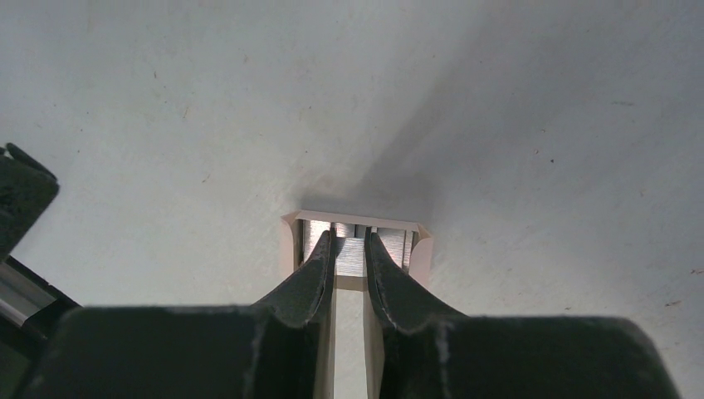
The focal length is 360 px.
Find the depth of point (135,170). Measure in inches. Maybe 6.8 in.
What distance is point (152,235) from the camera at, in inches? 7.2 in, roughly.
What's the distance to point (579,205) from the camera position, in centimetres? The camera is 14.7 cm from point (579,205).
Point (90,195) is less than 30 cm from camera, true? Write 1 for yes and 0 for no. 1
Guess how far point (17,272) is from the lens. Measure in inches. About 8.2 in.
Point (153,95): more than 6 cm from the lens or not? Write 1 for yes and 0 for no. 1
